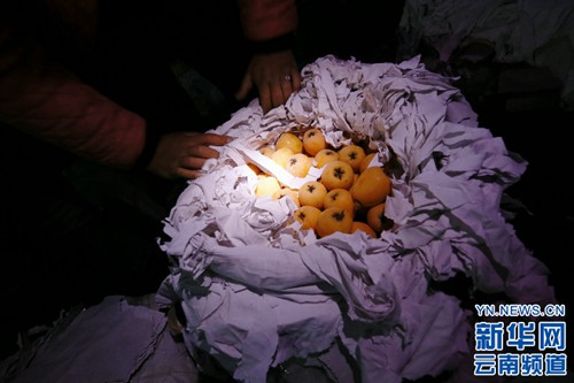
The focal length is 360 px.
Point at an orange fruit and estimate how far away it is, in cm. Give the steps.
Location: (371, 186)
Endpoints: (356, 200), (385, 174)
Span in the image = sqrt((385 - 356)^2 + (200 - 174)^2) = 39 px
Real span ≈ 5.8 cm
Depth = focal length * real span / span in the image = 360 * 5.8 / 39 = 53.5 cm
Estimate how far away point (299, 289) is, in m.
0.455
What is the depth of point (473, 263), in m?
0.431
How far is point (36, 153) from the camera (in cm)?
68.1
